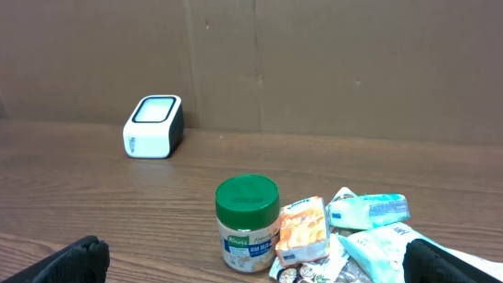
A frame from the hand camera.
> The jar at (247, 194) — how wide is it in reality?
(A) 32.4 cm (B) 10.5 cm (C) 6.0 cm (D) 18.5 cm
(C) 6.0 cm
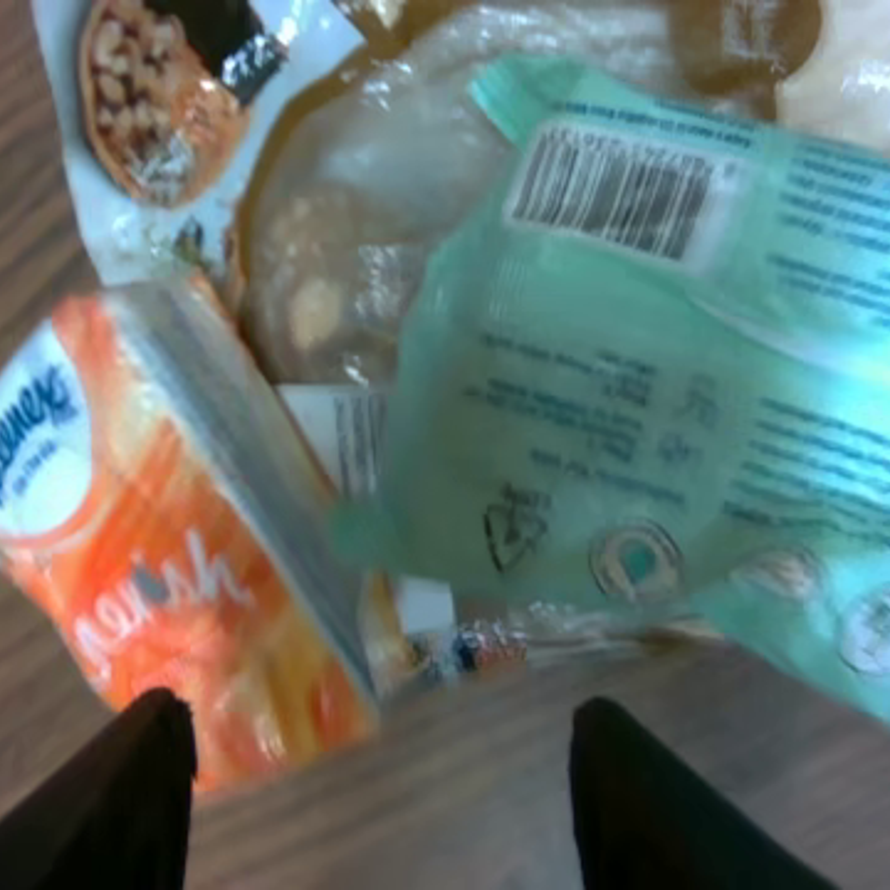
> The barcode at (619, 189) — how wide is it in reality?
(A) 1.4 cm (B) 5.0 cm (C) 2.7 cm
(A) 1.4 cm
